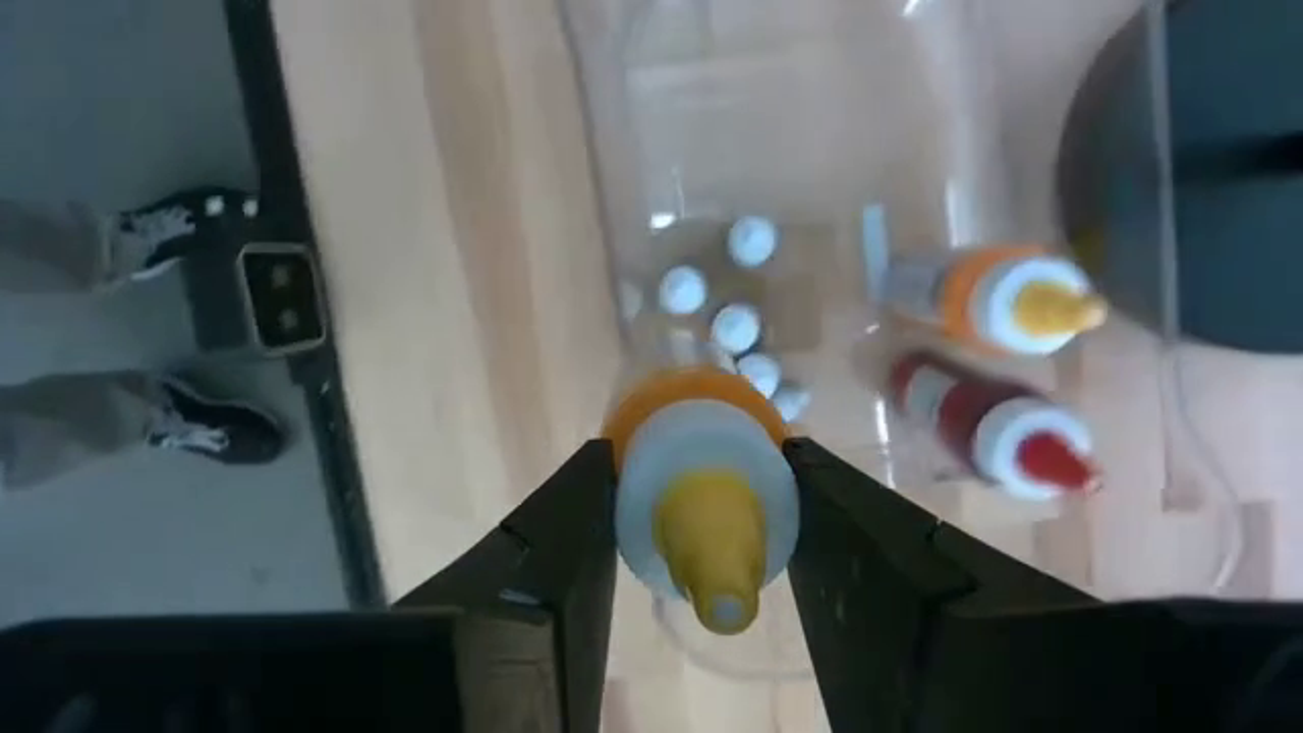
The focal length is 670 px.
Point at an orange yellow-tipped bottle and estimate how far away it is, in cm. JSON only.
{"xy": [1006, 298], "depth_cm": 18.2}
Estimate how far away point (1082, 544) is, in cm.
29.3
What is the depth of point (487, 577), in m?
0.06
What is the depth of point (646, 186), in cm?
28.1
